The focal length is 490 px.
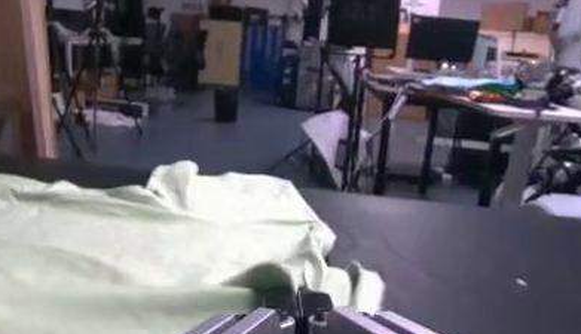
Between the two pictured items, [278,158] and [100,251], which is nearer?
[100,251]

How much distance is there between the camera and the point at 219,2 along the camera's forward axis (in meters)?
7.631

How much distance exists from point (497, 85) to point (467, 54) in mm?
2233

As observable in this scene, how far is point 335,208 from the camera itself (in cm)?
49.6

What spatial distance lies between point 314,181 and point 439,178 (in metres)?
0.995

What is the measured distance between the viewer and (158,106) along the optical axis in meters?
5.854

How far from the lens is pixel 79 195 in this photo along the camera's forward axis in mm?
432

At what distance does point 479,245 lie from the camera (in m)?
0.436

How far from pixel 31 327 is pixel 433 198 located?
3204 mm

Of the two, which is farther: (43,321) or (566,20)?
(566,20)

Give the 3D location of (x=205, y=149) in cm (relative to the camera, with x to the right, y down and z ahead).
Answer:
(-71.1, -14.7, 408.5)

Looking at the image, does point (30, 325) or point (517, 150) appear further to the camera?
point (517, 150)

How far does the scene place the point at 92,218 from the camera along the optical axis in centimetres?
40.2

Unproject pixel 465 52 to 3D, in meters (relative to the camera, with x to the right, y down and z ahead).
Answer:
(1.313, -0.856, 3.747)

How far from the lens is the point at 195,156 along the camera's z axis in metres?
3.845

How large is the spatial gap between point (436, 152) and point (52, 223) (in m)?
3.954

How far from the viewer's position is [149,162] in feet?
11.642
